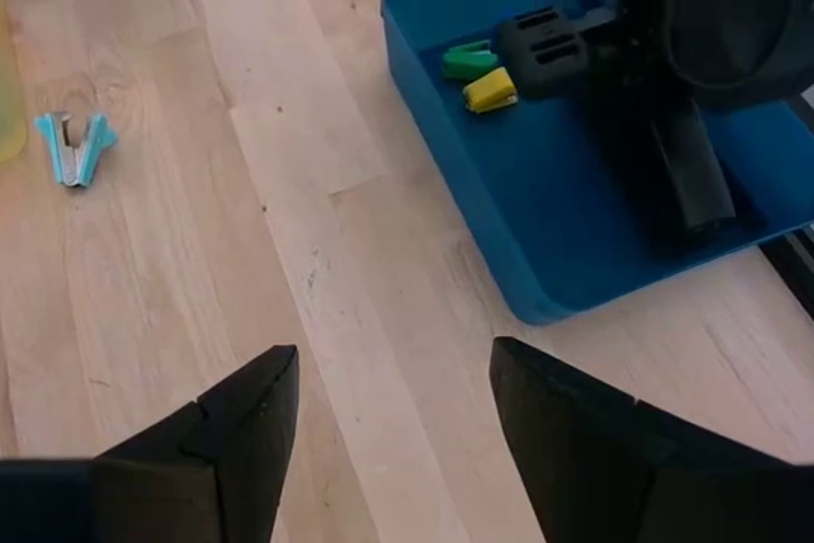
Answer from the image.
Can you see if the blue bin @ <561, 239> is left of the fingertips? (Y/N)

N

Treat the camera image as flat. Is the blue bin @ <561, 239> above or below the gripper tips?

above

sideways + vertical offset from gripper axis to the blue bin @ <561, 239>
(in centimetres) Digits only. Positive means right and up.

[13.3, -3.8]

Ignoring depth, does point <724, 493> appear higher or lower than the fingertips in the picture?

lower

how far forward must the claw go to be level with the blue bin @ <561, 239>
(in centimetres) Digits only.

21.9

